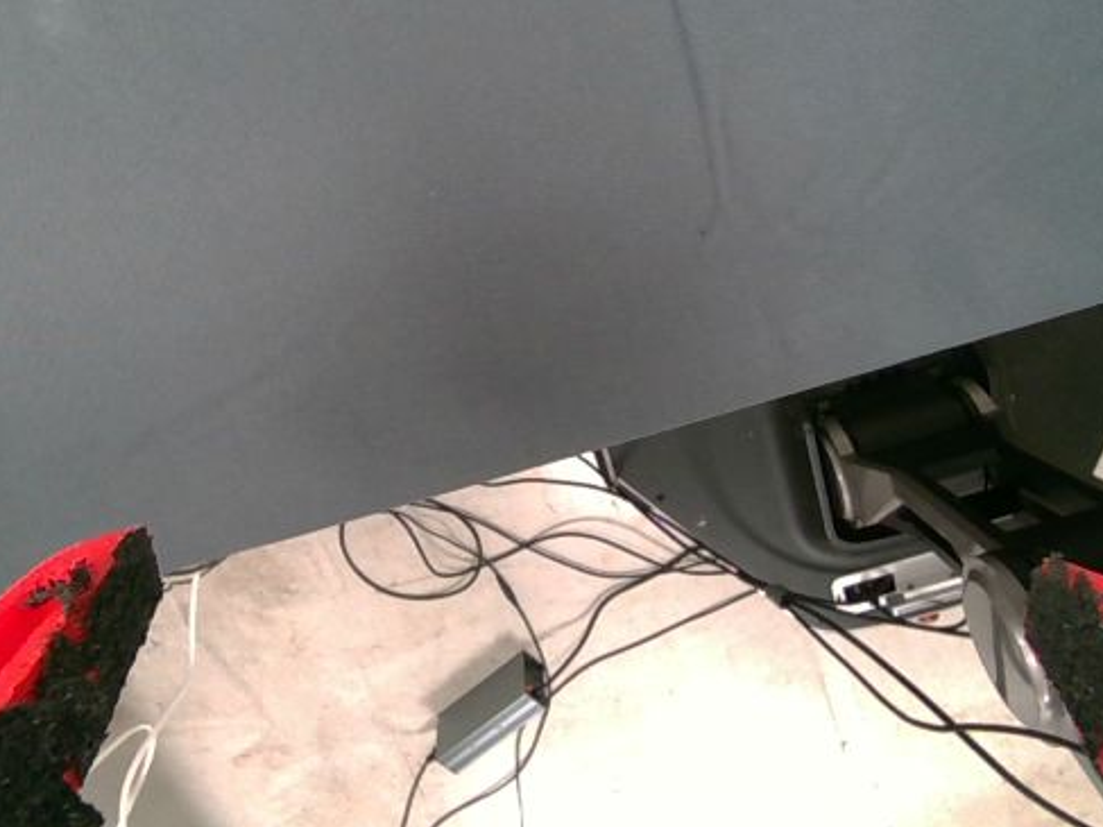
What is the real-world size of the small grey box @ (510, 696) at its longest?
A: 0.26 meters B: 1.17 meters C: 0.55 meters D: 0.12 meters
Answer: A: 0.26 meters
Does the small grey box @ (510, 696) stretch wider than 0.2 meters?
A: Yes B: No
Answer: B: No
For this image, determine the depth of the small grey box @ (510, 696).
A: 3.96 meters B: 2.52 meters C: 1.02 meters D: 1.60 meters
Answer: D: 1.60 meters
